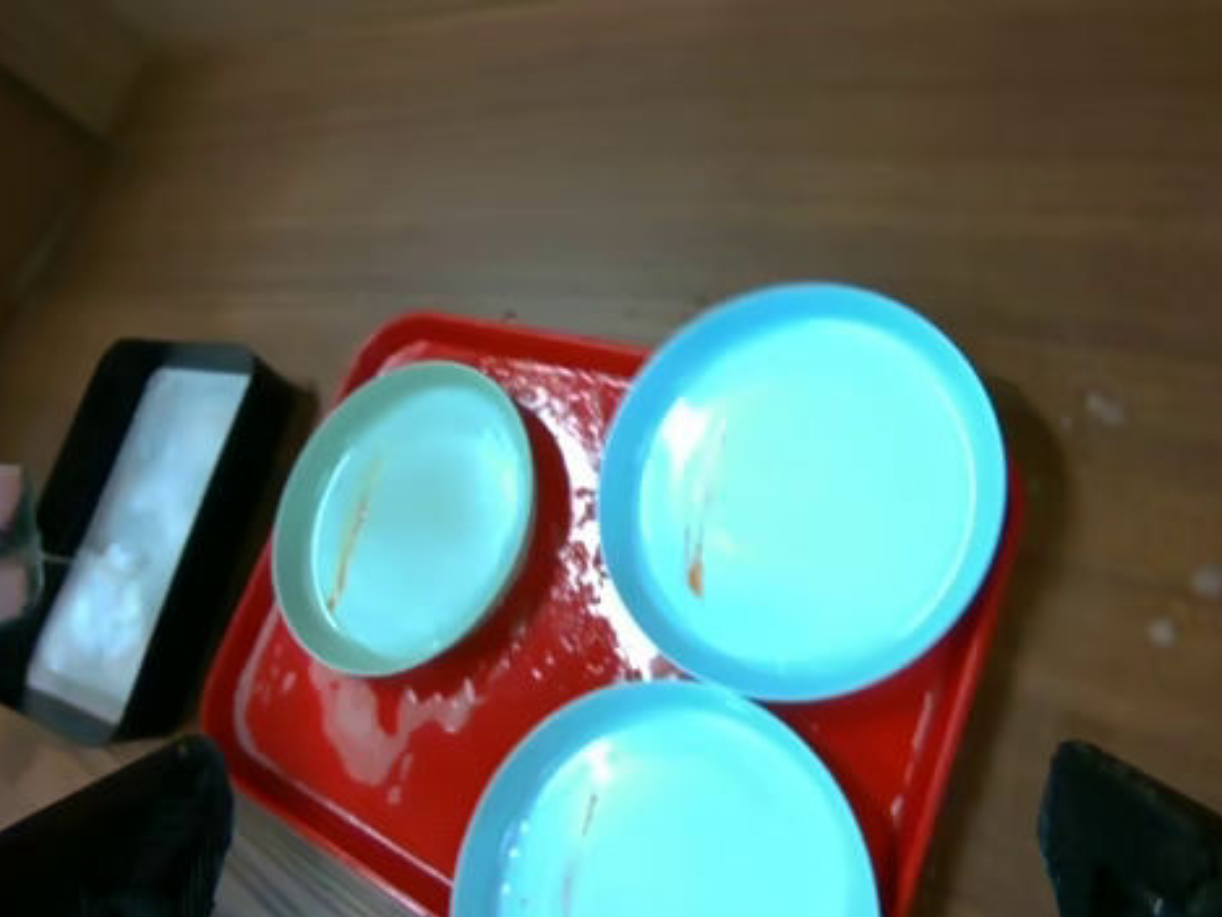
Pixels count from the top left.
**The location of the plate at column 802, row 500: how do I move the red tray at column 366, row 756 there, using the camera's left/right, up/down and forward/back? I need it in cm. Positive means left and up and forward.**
(-22.2, 14.1, -6.6)

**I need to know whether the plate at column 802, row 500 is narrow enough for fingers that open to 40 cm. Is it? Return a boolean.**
True

